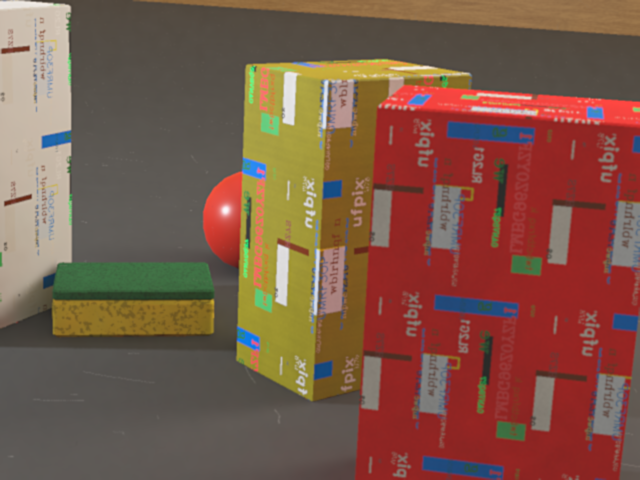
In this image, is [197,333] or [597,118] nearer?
[597,118]

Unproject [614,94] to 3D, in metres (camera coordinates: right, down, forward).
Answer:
(0.439, -0.217, 1.804)

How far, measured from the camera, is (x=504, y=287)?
435 mm

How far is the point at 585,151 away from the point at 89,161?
0.773m

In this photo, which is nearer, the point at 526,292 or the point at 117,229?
the point at 526,292

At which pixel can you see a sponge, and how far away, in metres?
(132, 299), 0.654 metres

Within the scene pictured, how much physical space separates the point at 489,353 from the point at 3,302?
1.053 ft

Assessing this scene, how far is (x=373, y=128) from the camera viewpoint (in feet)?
1.856

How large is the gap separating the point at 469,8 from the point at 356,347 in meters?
2.584

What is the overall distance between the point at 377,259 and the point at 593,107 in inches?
3.89

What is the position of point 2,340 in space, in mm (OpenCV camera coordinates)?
(-170, 54, 646)

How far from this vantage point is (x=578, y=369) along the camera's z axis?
43.7cm

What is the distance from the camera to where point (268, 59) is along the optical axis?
6.715 feet

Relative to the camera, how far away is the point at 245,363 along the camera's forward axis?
624 millimetres

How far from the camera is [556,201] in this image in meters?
0.424

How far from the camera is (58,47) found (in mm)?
670

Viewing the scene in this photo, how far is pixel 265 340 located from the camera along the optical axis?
1.991 feet

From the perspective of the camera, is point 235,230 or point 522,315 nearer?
point 522,315
